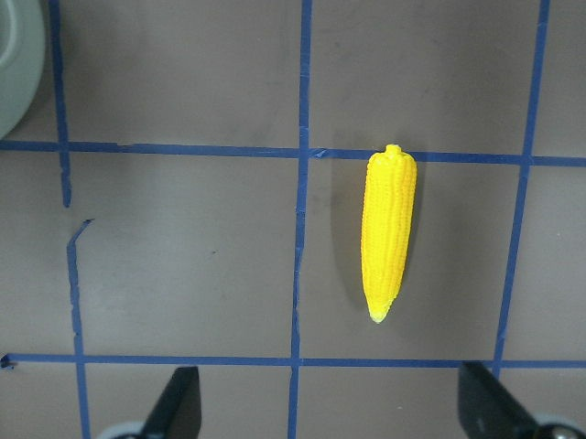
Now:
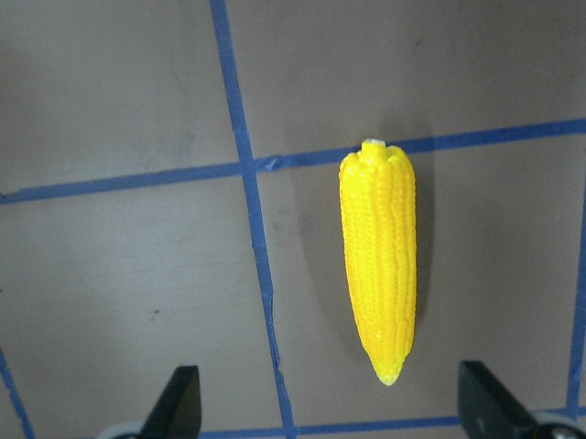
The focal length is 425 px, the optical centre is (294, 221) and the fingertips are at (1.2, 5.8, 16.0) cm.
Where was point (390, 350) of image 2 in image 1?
[385, 290]
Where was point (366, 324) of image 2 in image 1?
[372, 269]
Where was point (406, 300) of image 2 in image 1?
[401, 254]
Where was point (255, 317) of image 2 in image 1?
[286, 266]
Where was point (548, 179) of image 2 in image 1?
[494, 192]
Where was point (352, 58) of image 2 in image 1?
[384, 93]
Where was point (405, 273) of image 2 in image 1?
[403, 234]
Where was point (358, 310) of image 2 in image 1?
[367, 259]
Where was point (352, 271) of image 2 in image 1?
[369, 229]
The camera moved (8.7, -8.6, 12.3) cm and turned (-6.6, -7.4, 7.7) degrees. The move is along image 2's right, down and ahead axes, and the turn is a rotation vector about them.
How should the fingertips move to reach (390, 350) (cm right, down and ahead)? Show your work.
Same point in image 1: (385, 290)
Lens distortion: small
With the camera's turn undone = (385, 290) rotated by (6.6, 7.4, -7.7) degrees = (448, 225)
Shift in y = 225 − 350 = -125 px
Pixels from centre = 225 − 221 = 4 px
Depth = (focal length × move down − pixels from centre × move ahead) ÷ shift = (425 × (-8.6) − 4 × 12.3) ÷ (-125) = (-3655 − 49.2) ÷ (-125) = -3704.2 ÷ (-125) = 29.6 cm
Right of the camera = (x − centre x) × depth ÷ focal length = (390 − 294) × 29.6 ÷ 425 = 6.7 cm
Down from the camera = (y − centre y) × depth ÷ focal length = (350 − 221) × 29.6 ÷ 425 = 9.0 cm
From the fingertips = (right, down, depth) − fingertips = (6.7, 9.0, 29.6) − (1.2, 5.8, 16.0) = (5.5, 3.2, 13.6) cm
Between the fingers? no
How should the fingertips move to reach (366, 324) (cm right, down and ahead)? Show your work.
Same point in image 1: (372, 269)
Lens distortion: small
With the camera's turn undone = (372, 269) rotated by (6.6, 7.4, -7.7) degrees = (432, 206)
Shift in y = 206 − 324 = -118 px
Pixels from centre = 206 − 221 = -15 px
Depth = (focal length × move down − pixels from centre × move ahead) ÷ shift = (425 × (-8.6) − (-15) × 12.3) ÷ (-118) = (-3655 − (-184.5)) ÷ (-118) = -3470.5 ÷ (-118) = 29.4 cm
Right of the camera = (x − centre x) × depth ÷ focal length = (366 − 294) × 29.4 ÷ 425 = 5.0 cm
Down from the camera = (y − centre y) × depth ÷ focal length = (324 − 221) × 29.4 ÷ 425 = 7.1 cm
From the fingertips = (right, down, depth) − fingertips = (5.0, 7.1, 29.4) − (1.2, 5.8, 16.0) = (3.8, 1.3, 13.4) cm
Between the fingers? no
